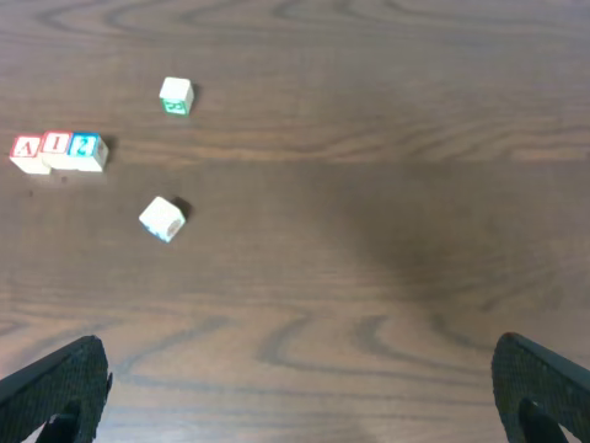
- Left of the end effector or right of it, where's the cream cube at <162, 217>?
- left
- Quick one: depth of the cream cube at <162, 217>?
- 40.4 centimeters
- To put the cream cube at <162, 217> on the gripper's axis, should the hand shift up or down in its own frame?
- down
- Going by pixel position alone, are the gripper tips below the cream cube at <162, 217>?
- yes
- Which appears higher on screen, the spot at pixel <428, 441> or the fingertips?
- the fingertips
